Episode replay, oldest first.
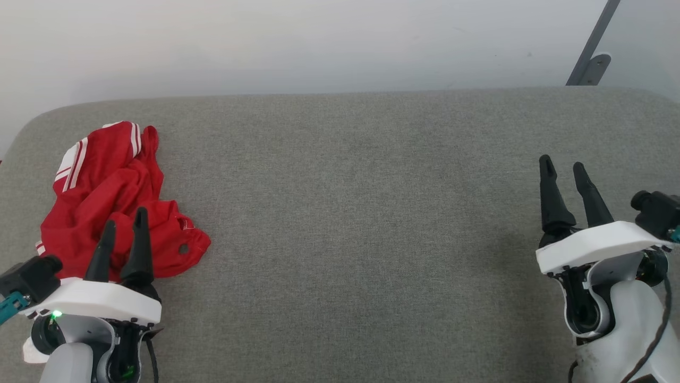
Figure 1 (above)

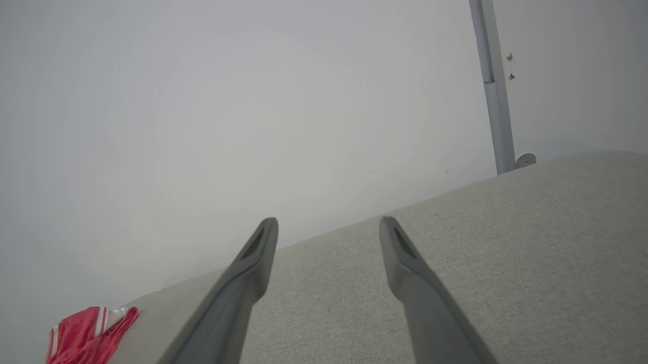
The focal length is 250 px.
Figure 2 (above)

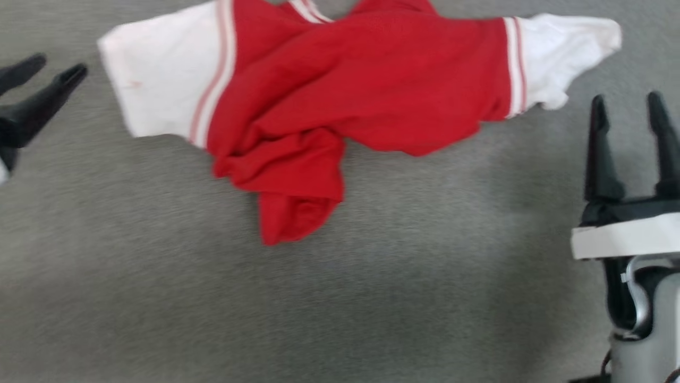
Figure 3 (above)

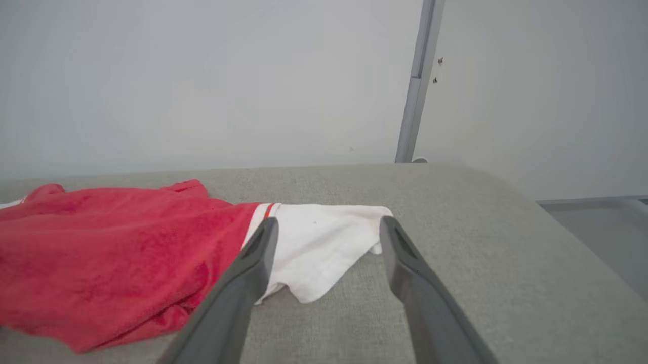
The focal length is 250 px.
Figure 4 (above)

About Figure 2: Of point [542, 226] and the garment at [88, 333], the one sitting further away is the garment at [88, 333].
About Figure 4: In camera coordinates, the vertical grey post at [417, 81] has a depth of 502 mm.
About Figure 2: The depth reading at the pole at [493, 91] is 489 mm.
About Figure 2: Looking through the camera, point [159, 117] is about 495 mm away.
